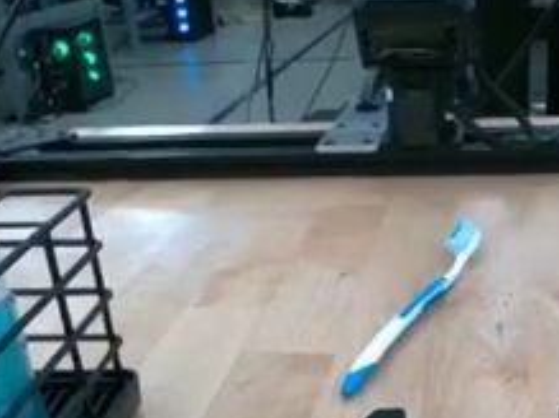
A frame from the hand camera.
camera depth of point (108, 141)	78 centimetres
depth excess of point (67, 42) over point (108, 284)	403 centimetres
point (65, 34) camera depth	455 centimetres
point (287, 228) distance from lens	58 centimetres
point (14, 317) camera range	30 centimetres
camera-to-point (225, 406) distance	37 centimetres
